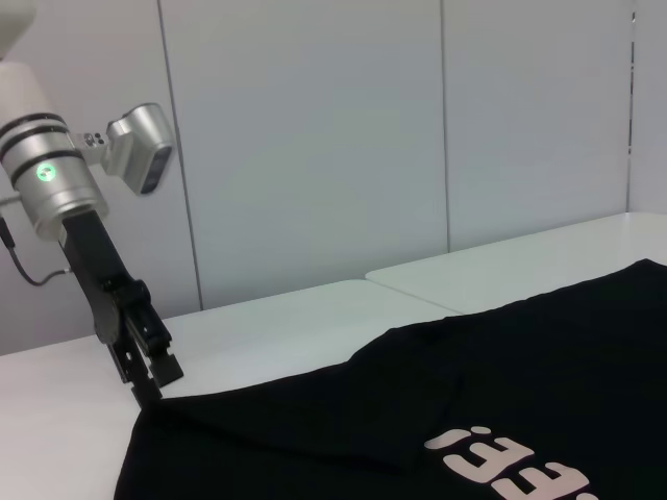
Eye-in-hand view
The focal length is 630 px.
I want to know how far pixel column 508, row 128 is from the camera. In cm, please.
101.5
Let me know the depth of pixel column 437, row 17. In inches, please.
36.4
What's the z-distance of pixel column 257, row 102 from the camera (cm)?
83.5
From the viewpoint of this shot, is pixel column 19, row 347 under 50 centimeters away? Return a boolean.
false
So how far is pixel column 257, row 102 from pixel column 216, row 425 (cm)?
48.8
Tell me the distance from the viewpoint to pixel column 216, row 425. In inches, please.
18.6
